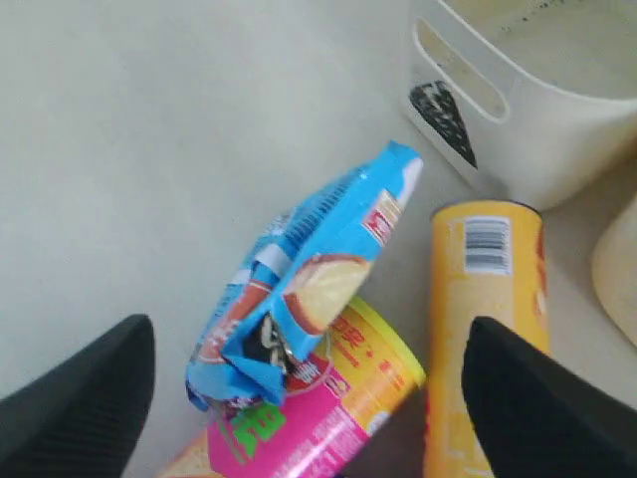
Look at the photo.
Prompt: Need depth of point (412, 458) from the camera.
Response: 29 centimetres

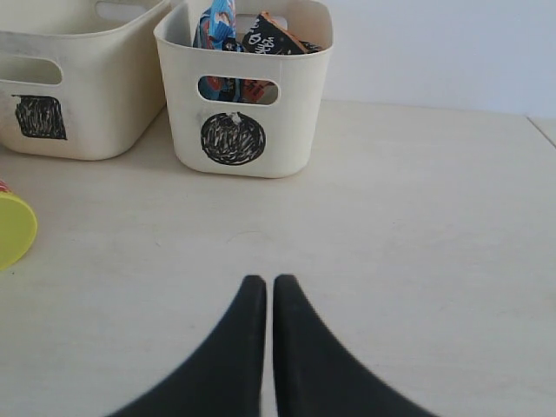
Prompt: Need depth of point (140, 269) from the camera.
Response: 36 centimetres

